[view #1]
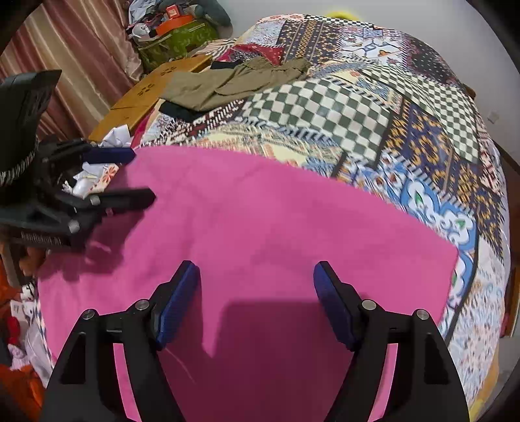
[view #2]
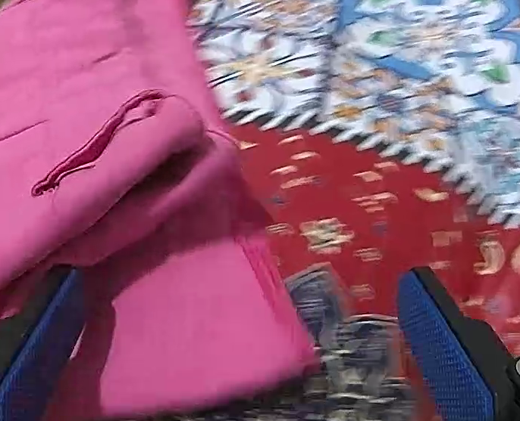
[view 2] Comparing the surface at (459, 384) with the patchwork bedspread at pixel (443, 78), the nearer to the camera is the surface at (459, 384).
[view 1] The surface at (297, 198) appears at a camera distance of 12.7 cm.
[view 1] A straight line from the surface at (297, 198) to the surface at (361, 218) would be 4.6 cm long.
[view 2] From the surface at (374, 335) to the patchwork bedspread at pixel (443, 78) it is 17.1 cm.
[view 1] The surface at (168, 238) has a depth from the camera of 12.6 cm.
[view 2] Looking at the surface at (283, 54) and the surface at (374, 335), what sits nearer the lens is the surface at (374, 335).
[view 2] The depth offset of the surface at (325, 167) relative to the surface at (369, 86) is -4.3 cm.
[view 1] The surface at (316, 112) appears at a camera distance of 21.5 cm.
